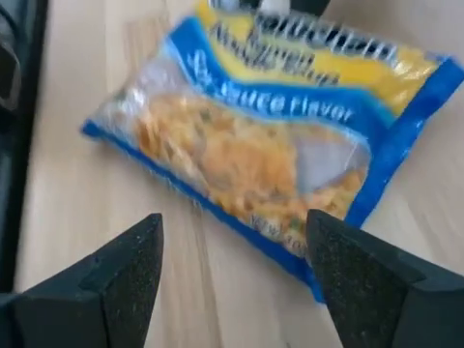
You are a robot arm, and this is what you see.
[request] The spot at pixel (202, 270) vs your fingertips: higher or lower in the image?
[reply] lower
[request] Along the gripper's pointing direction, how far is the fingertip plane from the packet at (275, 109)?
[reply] 5.4 centimetres
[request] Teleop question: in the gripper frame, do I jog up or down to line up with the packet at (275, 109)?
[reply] up
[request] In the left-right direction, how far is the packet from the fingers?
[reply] 2.1 centimetres to the right
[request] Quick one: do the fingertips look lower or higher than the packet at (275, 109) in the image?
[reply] lower
